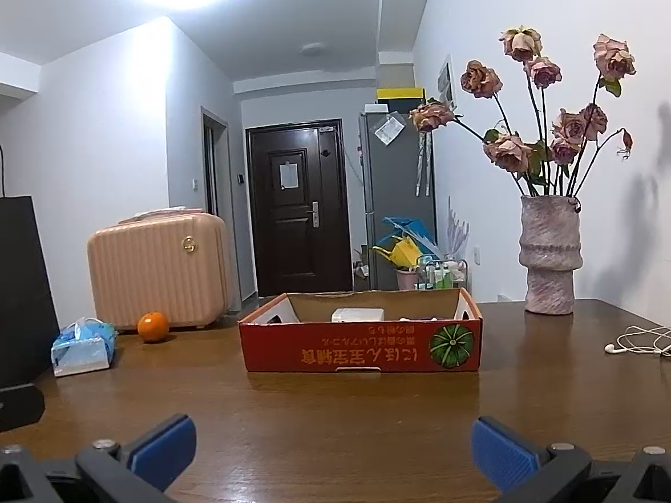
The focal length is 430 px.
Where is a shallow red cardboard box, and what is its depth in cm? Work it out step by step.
Position in the image: (291, 333)
Edge pixels: (240, 334), (481, 329)
Apparent size = √((481 − 240)² + (334 − 329)²) = 241 px
Real size ≈ 32.6 cm
Distance from the camera = focal length × real size ÷ apparent size = 430 × 32.6 ÷ 241 = 58.2 cm
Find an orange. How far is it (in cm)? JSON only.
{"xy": [151, 325], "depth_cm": 77.4}
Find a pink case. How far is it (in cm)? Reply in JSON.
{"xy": [161, 261], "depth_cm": 82.2}
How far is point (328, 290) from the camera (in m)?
5.28
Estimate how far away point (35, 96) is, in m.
2.70
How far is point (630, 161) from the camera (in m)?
0.70
